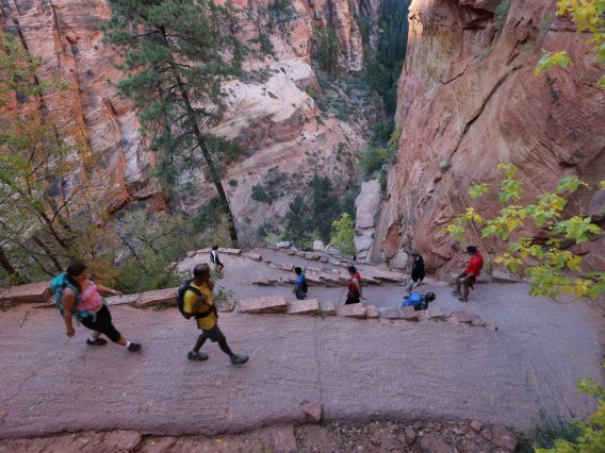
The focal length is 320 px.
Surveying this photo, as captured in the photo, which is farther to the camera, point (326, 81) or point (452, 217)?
point (326, 81)

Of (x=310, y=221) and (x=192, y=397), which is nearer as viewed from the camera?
(x=192, y=397)

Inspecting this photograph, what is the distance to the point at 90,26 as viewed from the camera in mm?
32218

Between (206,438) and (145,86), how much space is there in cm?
1158

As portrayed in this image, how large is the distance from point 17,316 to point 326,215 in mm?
28693

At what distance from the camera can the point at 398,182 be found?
666 inches

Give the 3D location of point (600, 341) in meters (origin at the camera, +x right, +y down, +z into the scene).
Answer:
(5.76, 2.24, 6.38)

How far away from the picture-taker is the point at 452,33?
1188 cm

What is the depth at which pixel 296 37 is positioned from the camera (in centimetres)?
4968

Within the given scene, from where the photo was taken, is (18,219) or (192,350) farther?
(18,219)

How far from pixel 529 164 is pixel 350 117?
1561 inches

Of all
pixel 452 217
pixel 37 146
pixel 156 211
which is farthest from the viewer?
pixel 156 211

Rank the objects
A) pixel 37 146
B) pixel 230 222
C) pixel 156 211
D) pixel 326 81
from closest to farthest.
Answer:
pixel 37 146
pixel 230 222
pixel 156 211
pixel 326 81

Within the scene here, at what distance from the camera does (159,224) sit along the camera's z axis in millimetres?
18016

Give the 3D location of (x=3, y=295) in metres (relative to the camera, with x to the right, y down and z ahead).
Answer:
(-5.61, 1.29, 5.92)

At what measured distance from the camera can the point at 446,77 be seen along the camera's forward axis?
40.6ft

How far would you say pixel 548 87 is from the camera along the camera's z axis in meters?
7.55

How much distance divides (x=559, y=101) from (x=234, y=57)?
10889 mm

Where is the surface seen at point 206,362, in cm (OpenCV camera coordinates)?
(-152, 214, 504)

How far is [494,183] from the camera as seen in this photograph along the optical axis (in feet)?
30.2

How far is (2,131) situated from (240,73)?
8138 mm

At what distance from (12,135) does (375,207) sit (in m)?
21.2

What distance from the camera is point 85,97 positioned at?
3199 centimetres
